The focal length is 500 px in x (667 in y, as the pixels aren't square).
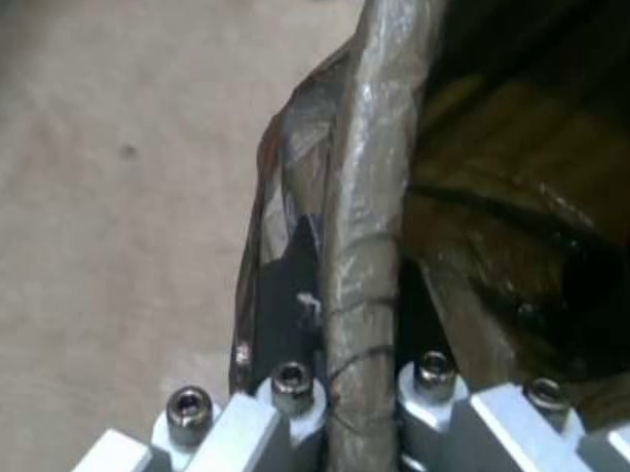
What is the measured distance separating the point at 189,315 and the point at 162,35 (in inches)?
14.31

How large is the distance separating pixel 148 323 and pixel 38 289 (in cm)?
12.5

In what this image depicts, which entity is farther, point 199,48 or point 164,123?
point 199,48

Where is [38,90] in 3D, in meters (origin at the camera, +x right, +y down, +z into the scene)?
(-0.373, -0.148, 0.638)

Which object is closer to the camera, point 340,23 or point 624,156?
point 624,156

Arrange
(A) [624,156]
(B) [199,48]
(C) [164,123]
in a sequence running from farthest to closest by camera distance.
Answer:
(B) [199,48]
(C) [164,123]
(A) [624,156]

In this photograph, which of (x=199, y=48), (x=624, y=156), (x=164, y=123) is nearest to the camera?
(x=624, y=156)

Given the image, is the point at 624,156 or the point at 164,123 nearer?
the point at 624,156

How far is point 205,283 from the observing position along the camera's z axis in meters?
0.51

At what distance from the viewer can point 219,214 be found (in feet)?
1.81

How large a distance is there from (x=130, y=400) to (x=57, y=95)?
36.2cm

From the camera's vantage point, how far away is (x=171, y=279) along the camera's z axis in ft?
1.67

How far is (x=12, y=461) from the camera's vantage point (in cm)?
40.7

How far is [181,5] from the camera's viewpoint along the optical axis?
2.441ft

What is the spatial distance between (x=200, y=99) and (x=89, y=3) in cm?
25.6

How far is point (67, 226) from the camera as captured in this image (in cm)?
53.2

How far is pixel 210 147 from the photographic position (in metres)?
0.60

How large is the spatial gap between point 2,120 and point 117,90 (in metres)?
0.15

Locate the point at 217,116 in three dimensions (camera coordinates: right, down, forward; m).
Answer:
(-0.125, -0.114, 0.628)

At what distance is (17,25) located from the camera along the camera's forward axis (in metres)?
0.71

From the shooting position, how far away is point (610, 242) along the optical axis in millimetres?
238

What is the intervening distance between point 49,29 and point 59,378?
1.463 ft

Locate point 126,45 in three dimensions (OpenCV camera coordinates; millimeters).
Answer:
(-270, -205, 693)
